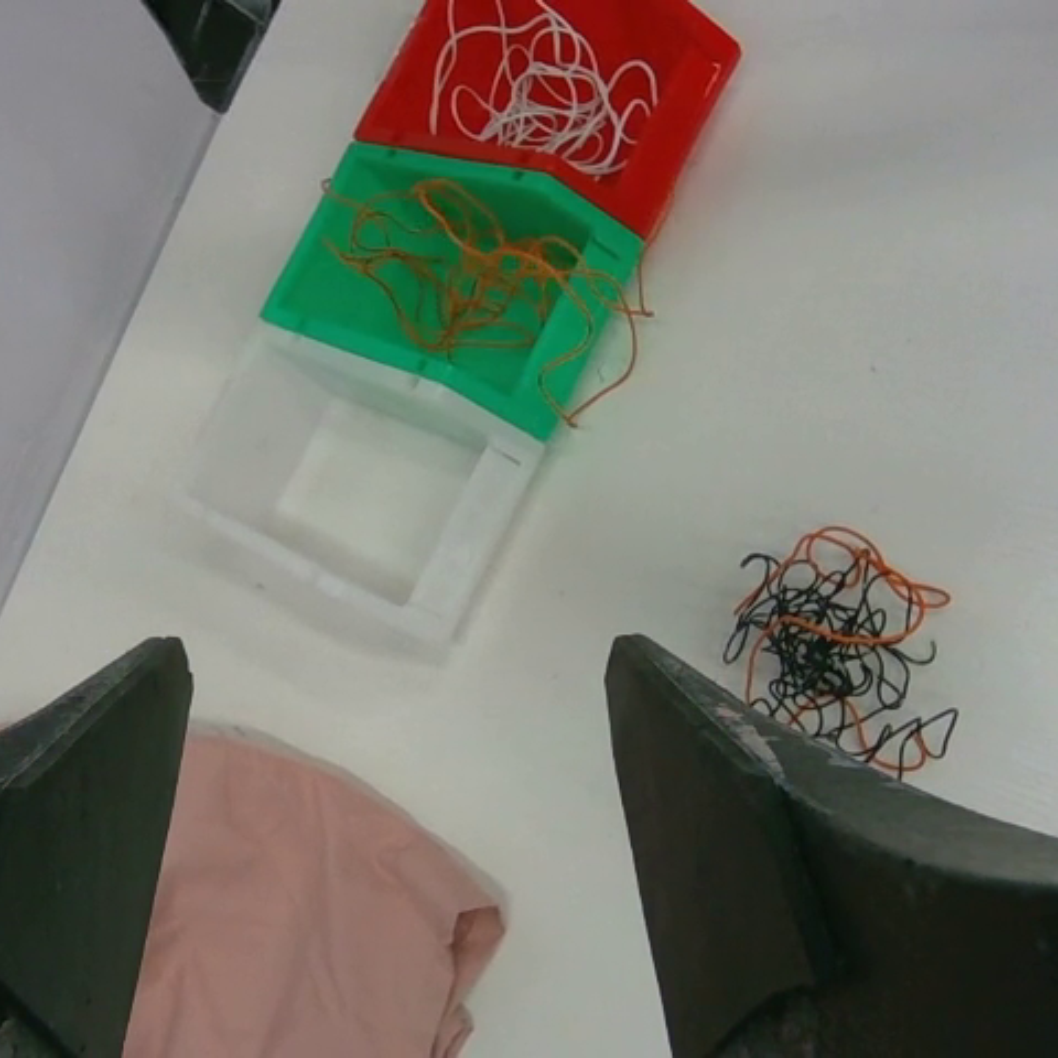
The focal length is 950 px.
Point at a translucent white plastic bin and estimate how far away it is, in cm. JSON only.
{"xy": [355, 474], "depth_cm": 58.8}
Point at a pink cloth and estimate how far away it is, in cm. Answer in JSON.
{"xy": [325, 935], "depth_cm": 48.9}
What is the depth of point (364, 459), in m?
0.587
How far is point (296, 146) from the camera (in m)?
0.703
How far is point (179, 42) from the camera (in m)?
0.413
